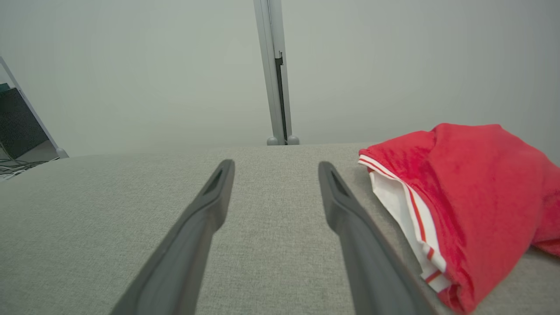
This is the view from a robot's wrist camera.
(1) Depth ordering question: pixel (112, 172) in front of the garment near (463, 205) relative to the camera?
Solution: no
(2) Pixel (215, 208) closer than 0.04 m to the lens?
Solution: no
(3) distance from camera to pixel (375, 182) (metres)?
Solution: 0.247 m
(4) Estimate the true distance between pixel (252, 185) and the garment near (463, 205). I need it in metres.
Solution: 0.232 m
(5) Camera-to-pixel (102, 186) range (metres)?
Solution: 0.353 m
